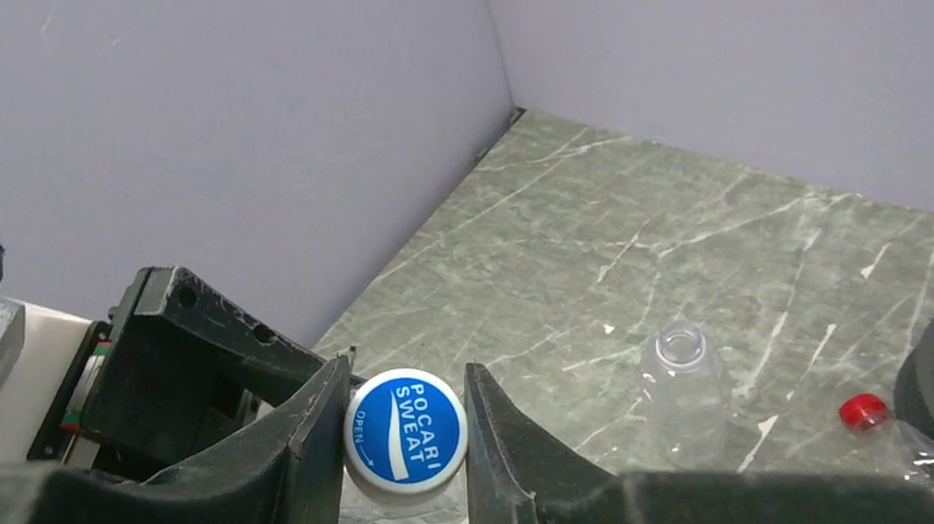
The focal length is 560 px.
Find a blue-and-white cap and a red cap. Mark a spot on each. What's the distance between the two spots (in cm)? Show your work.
Blue-and-white cap: at (406, 430), depth ≈ 12.1 cm
Red cap: at (864, 411), depth ≈ 45.6 cm
Offset across the image ≈ 37.3 cm
Depth offset = 45.6 − 12.1 = 33.5 cm
Distance = √(offset across the image² + depth offset²) = √(37.3² + 33.5²) = 50.1 cm
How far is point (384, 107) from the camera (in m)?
0.721
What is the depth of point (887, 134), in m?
0.527
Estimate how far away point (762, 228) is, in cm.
60.9
